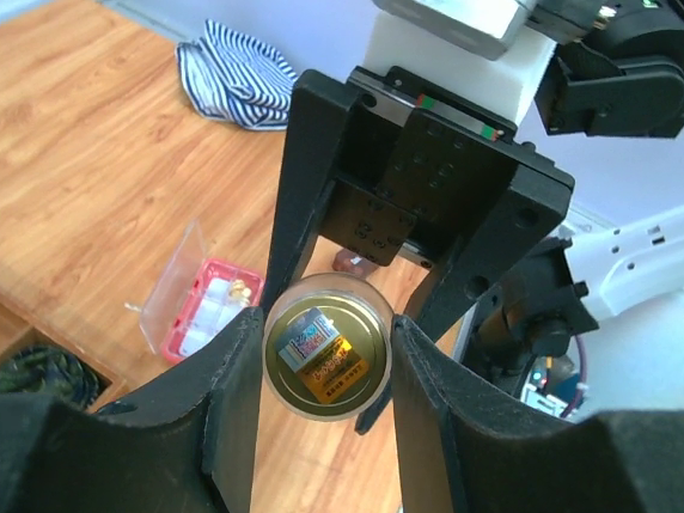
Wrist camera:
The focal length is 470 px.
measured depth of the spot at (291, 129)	16.4 cm
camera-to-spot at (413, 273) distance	54.7 cm
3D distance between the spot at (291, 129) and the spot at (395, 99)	3.8 cm
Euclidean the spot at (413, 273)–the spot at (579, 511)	52.1 cm
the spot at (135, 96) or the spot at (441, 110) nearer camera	the spot at (441, 110)
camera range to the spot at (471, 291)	17.8 cm
